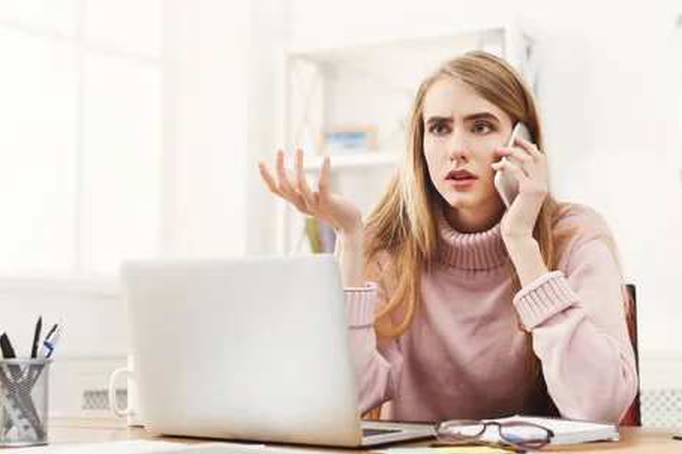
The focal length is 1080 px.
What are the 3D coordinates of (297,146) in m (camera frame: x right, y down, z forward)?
(-0.14, -0.26, 3.42)

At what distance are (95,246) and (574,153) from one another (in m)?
1.44

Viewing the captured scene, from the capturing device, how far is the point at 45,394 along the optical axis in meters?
1.23

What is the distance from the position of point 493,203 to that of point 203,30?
1.92 meters

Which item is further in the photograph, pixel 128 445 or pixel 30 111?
pixel 30 111

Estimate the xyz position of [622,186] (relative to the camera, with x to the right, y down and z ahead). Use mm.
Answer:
(787, -113, 3033)

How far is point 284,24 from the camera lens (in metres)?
3.57

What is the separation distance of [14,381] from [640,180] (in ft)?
7.18

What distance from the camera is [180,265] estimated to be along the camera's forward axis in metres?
1.20

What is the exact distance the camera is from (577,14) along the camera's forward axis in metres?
3.12

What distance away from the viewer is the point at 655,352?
9.65 ft

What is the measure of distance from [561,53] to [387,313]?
1584mm

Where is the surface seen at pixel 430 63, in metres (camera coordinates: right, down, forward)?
(0.28, -0.51, 3.35)

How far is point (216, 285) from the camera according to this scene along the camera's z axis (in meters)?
1.17

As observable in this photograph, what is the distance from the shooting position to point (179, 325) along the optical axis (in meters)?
1.21

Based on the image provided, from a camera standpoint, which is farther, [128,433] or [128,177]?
[128,177]

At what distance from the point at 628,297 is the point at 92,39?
76.5 inches

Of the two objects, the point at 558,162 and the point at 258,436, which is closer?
the point at 258,436

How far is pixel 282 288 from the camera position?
113 cm

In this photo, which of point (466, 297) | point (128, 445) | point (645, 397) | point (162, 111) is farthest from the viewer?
point (162, 111)

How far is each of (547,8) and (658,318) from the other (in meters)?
0.95

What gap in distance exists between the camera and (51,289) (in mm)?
2915

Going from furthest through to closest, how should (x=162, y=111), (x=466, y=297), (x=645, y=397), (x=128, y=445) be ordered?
1. (x=162, y=111)
2. (x=645, y=397)
3. (x=466, y=297)
4. (x=128, y=445)
